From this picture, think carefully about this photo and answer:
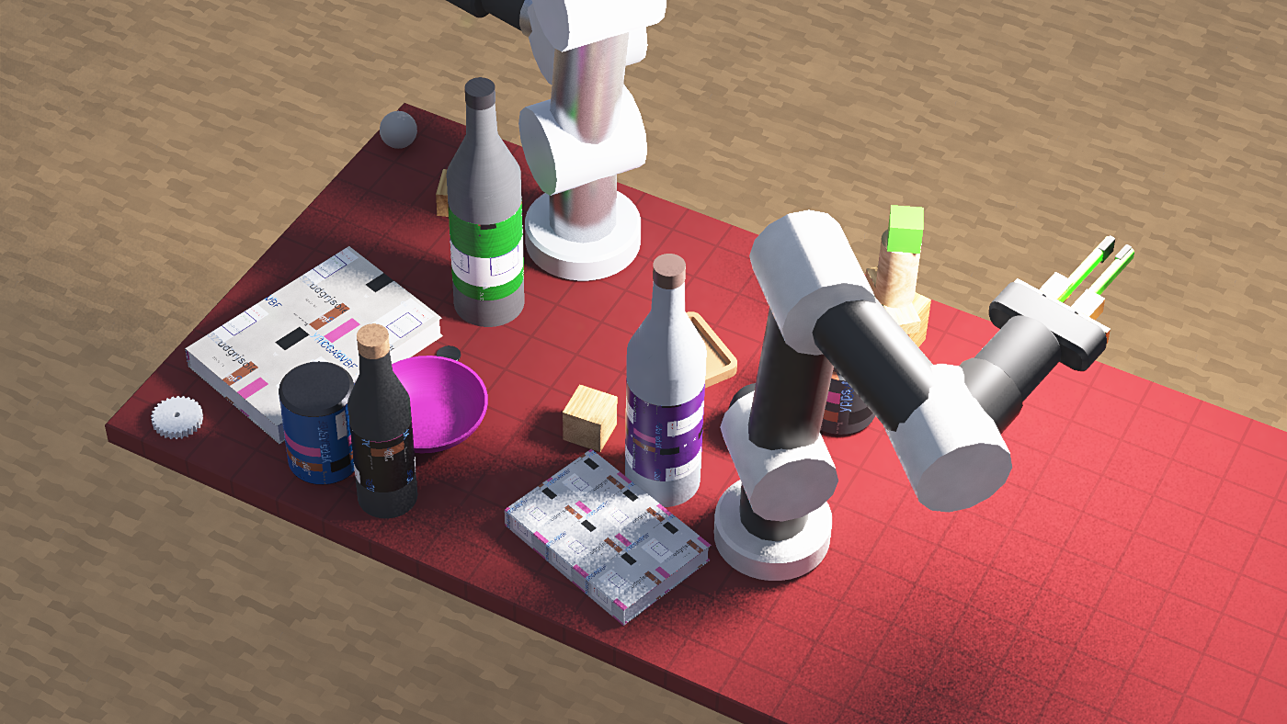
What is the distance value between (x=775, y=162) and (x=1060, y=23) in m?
0.646

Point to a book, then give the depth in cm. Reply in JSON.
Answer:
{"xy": [308, 333], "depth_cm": 255.2}

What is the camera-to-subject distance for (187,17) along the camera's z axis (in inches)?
170.33

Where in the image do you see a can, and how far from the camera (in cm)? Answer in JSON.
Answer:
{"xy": [317, 422], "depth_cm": 237.4}

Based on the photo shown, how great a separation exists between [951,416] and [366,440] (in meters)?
0.591

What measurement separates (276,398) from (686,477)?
1.414 ft

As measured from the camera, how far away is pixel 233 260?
390.6 cm

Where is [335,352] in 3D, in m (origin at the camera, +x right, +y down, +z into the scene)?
(-0.320, -0.010, 2.535)

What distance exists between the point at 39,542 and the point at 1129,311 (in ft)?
5.607

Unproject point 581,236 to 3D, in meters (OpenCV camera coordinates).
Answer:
(-0.067, -0.136, 2.636)

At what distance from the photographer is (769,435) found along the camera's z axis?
7.407 ft

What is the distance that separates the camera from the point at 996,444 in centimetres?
205.9

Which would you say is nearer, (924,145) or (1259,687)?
(1259,687)

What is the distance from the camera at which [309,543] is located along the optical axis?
3.509m

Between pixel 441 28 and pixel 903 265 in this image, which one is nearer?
pixel 903 265

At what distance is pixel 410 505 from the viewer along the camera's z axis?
2.423 metres

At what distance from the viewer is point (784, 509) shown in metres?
2.303

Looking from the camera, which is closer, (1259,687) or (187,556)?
(1259,687)

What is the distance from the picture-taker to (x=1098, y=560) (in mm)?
2395
